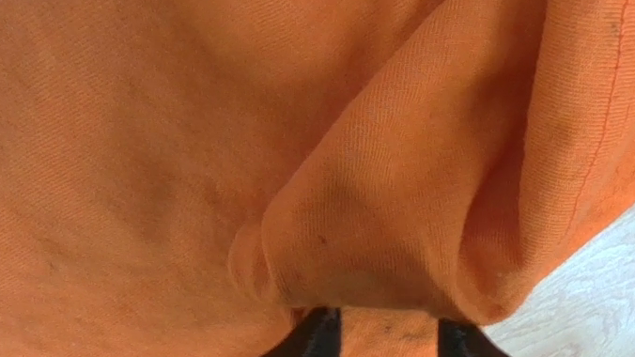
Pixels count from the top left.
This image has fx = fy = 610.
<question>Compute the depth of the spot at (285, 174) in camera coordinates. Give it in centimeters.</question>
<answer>approximately 13.1 centimeters</answer>
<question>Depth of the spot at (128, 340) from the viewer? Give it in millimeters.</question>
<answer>approximately 141 millimeters</answer>
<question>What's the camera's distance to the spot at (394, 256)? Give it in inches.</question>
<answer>approximately 4.3 inches</answer>
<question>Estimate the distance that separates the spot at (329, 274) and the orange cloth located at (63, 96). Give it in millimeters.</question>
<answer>approximately 56 millimeters</answer>
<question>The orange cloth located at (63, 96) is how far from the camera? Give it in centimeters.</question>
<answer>approximately 11.1 centimeters</answer>
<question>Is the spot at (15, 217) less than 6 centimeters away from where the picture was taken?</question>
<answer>no</answer>
